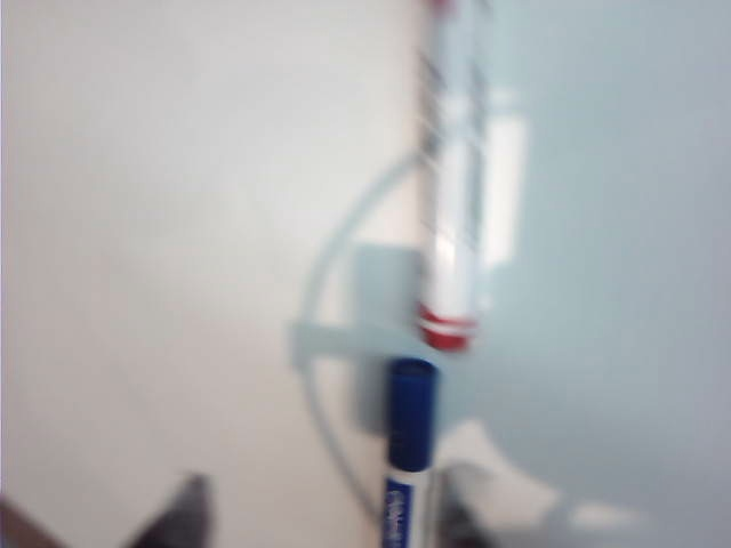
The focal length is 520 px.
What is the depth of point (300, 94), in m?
0.14
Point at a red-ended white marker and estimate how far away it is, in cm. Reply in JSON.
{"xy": [455, 82], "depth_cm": 12.4}
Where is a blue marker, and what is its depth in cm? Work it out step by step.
Pixel: (412, 377)
Endpoints: (389, 452), (431, 454)
Size in the image = sqrt((431 - 389)^2 + (454 - 452)^2) = 42 px
Actual size ≈ 1.3 cm
Depth = focal length * actual size / size in the image = 520 * 1.3 / 42 = 16.1 cm
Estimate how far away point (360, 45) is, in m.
0.13
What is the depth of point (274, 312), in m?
0.17
